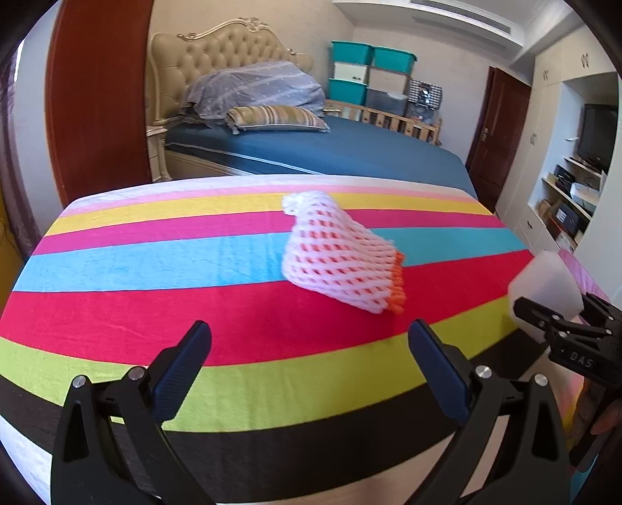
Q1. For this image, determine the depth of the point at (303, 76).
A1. 164.4 cm

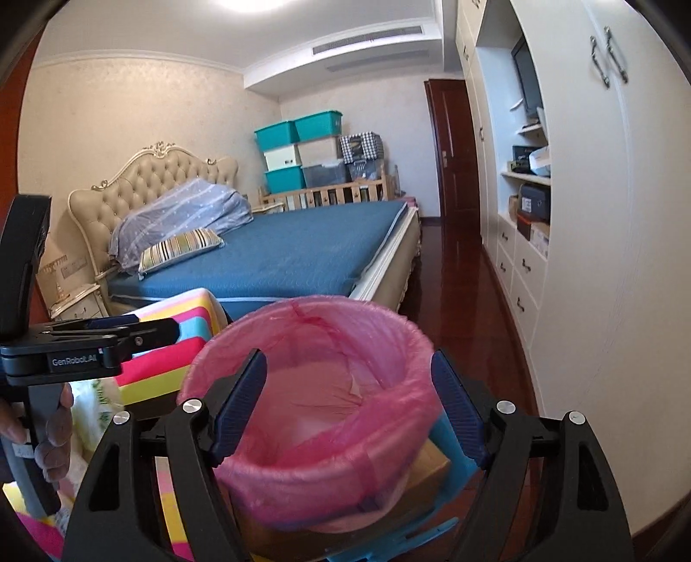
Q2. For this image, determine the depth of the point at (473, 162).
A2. 299.9 cm

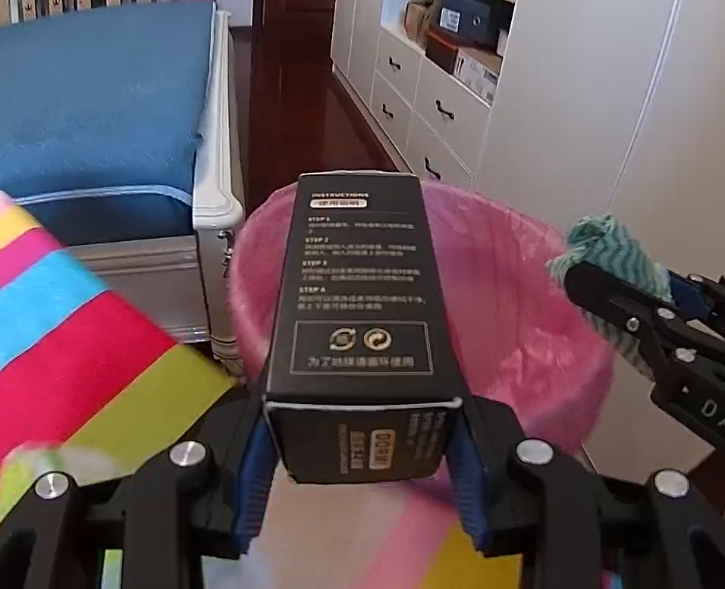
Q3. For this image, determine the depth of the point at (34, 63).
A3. 94.9 cm

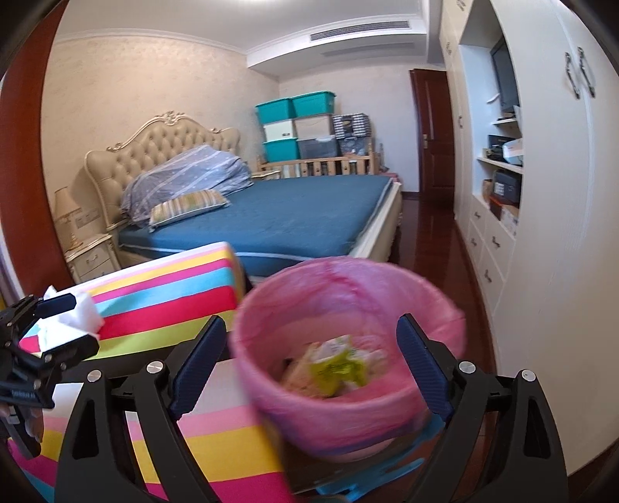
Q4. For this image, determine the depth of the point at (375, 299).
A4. 33.1 cm

